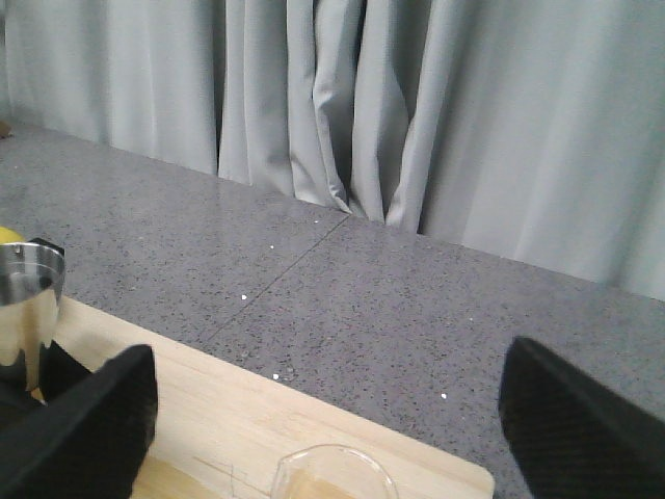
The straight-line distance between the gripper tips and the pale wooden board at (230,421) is 20 cm.
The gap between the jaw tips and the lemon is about 31 cm.
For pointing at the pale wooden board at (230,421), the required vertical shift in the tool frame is down.
